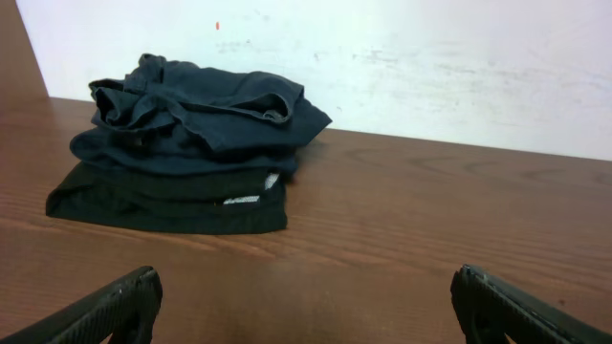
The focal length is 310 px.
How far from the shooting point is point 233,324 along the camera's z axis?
0.256m

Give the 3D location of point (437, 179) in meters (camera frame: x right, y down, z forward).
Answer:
(0.204, 0.011, 0.491)

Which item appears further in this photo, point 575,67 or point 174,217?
point 575,67

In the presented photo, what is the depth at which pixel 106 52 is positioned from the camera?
57.4 cm

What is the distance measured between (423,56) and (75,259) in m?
0.571

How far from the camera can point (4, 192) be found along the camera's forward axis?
36.6 centimetres

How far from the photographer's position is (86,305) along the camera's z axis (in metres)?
0.067

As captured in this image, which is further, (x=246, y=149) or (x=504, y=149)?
(x=504, y=149)

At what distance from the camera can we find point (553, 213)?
0.441m

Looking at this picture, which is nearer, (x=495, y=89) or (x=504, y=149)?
(x=495, y=89)

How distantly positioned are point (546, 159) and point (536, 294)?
399 millimetres

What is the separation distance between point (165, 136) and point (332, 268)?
0.229 meters

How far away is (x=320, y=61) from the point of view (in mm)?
559

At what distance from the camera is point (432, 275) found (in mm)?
321

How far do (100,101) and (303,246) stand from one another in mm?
245

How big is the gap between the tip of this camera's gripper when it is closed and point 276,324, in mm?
191

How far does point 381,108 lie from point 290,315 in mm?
439

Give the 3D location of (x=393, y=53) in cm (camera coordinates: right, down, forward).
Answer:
(14.9, -20.9, 54.5)

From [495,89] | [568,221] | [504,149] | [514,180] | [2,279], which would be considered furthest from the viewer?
[504,149]

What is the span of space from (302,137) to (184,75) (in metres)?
0.209

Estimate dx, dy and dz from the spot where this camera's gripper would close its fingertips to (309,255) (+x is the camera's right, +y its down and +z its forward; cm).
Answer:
(0.2, 5.4, 23.4)

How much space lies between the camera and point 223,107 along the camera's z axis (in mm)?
343

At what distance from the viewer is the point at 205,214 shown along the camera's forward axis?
0.347 meters

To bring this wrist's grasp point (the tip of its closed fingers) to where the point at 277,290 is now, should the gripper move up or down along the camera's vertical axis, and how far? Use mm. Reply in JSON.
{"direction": "down", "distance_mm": 76}

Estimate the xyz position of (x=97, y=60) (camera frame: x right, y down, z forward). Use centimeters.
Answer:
(-40.0, -21.2, 58.2)

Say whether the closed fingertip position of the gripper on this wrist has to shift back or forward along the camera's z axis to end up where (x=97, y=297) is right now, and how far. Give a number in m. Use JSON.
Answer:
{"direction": "back", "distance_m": 0.025}

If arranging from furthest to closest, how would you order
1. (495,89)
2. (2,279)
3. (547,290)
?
(495,89), (547,290), (2,279)
